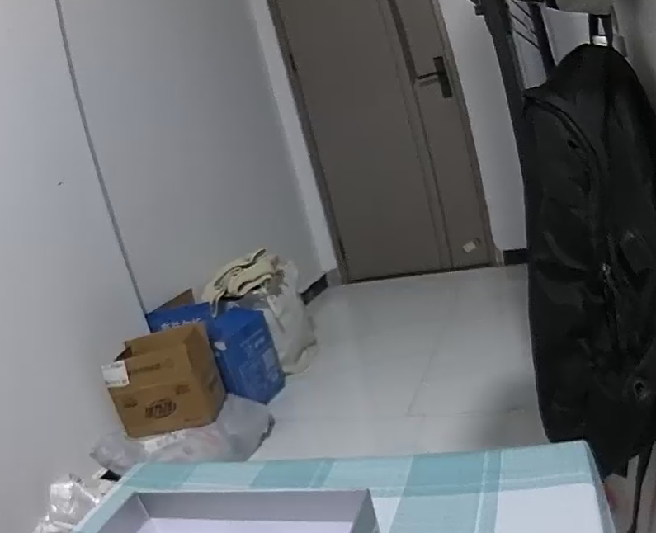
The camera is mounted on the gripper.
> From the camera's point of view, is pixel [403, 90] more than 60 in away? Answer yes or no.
yes
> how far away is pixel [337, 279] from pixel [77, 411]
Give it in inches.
71.0 in
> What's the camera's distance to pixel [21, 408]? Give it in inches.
40.1 in
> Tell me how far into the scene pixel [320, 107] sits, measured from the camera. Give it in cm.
259.0 cm
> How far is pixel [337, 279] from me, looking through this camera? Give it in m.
2.809 m
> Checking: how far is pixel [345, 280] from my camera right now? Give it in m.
2.801 m
